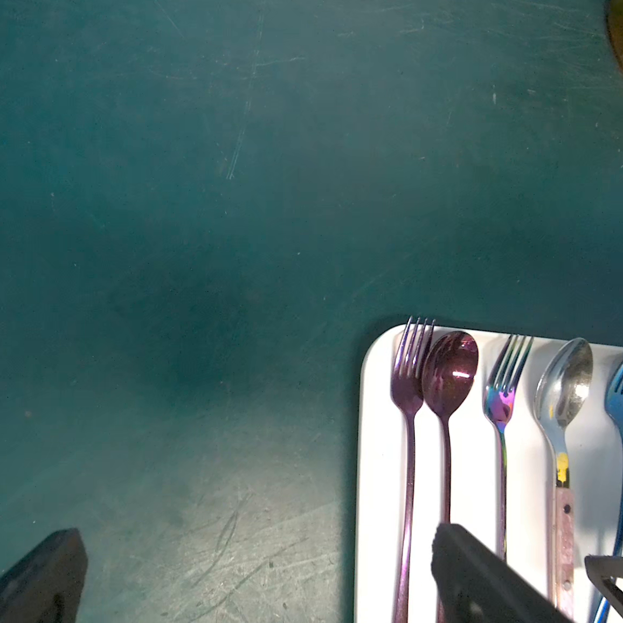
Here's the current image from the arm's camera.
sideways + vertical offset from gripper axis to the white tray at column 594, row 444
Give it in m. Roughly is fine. 0.25m right, then 0.11m down
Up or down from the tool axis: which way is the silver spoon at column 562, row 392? down
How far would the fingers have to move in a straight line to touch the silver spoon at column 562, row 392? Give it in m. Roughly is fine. approx. 0.27m
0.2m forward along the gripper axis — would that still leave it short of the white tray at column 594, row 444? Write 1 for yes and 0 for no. 0
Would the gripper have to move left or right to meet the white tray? right
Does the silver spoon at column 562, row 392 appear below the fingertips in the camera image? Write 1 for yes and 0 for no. 0
